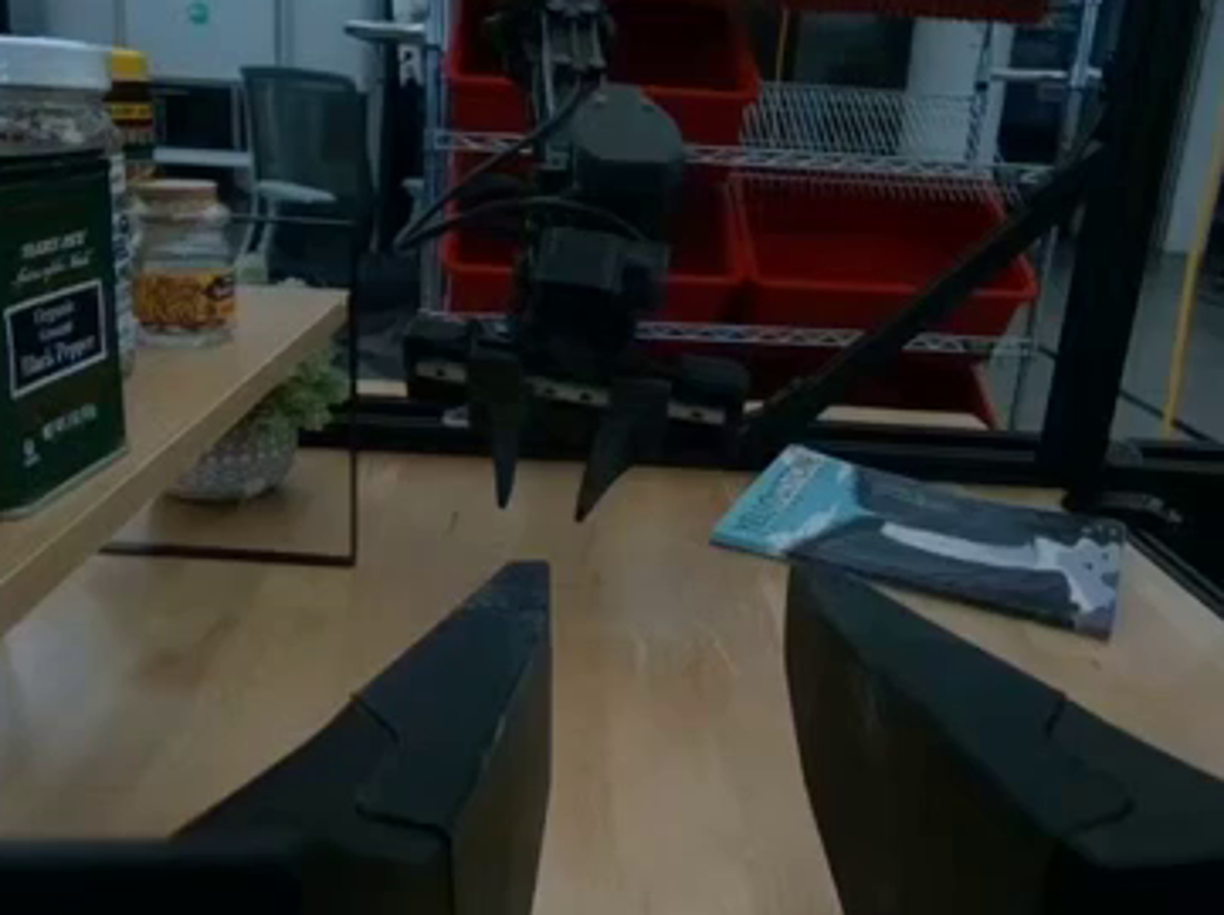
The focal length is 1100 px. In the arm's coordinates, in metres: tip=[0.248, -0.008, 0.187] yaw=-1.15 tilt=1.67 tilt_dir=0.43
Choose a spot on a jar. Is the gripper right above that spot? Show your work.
Jar: at (184, 269)
Spot straight below the gripper: below the image
Error right in the image ≈ -0.158 m
Error up in the image ≈ 0.303 m
Image right, in the arm's axes = (cos(yaw), sin(yaw)) = (cos(-1.15), sin(-1.15)) = (0.408, -0.913)
Image up, in the arm's axes = (-sin(yaw), cos(yaw)) = (0.913, 0.408)
Move = error right × image right + error up × image up = -0.158 × (0.408, -0.913) + 0.303 × (0.913, 0.408) = (0.212, 0.268) m
New position = tip + move = (0.248, -0.008) + (0.212, 0.268) = (0.460, 0.260) m
Length of the move = √(0.212² + 0.268²) = 0.342 m
Lined up (within 0.02 m)? 0.342 ≥ 0.02, so no
